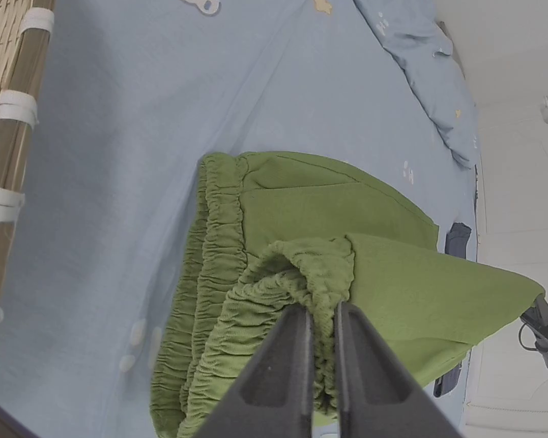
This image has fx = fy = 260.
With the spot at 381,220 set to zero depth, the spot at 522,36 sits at 21.7 inches.
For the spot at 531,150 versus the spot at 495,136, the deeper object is the spot at 495,136.
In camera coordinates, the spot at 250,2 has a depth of 7.7 inches.
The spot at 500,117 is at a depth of 36.3 inches.
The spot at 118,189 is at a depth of 5.5 inches.
